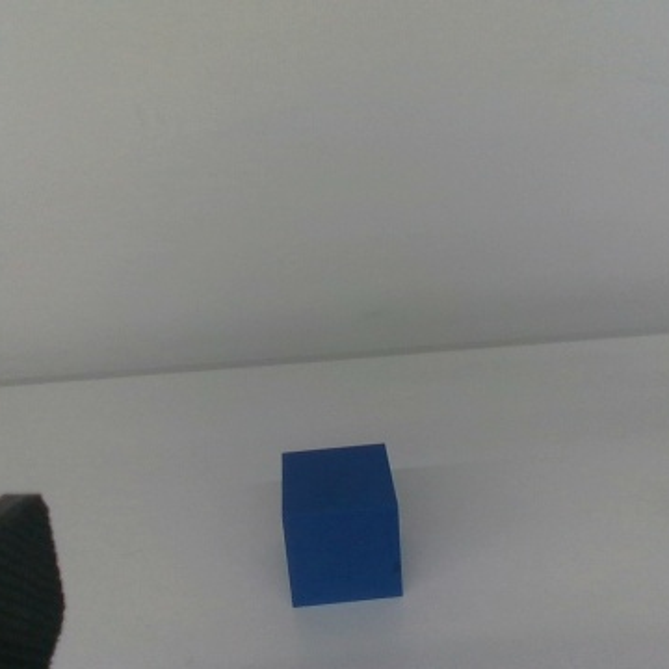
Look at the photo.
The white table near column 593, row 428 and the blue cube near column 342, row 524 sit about 20.3 cm from each other.
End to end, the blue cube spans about 6.8 cm.
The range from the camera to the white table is 49.4 cm.
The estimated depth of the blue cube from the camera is 35.4 cm.
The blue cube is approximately 4.8 cm in width.
